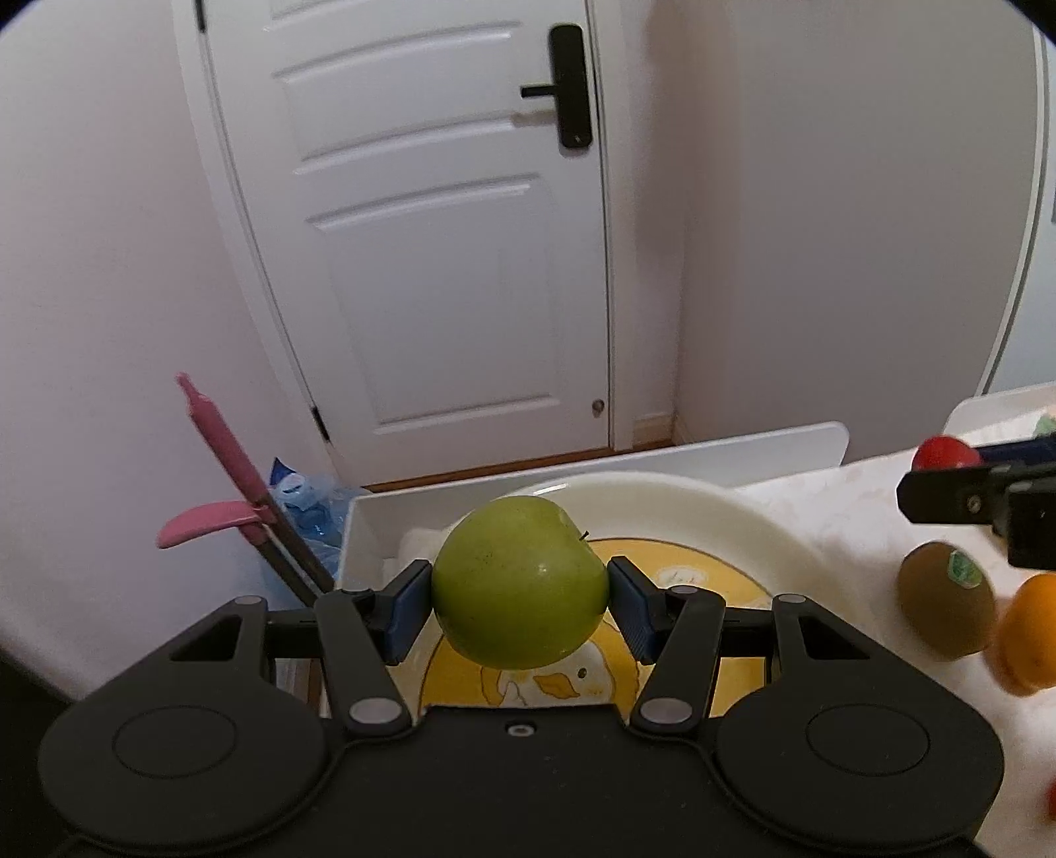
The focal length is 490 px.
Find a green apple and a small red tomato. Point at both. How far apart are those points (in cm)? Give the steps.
Green apple: pixel (519, 579), depth ≈ 12.5 cm
Small red tomato: pixel (944, 451), depth ≈ 12.3 cm
Offset across the image ≈ 15.0 cm
Depth offset = 12.5 - 12.3 = 0.2 cm
Distance = √(offset across the image² + depth offset²) = √(15.0² + 0.2²) = 15.0 cm
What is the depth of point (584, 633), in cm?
13.2
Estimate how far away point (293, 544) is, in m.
0.390
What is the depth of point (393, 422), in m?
1.259
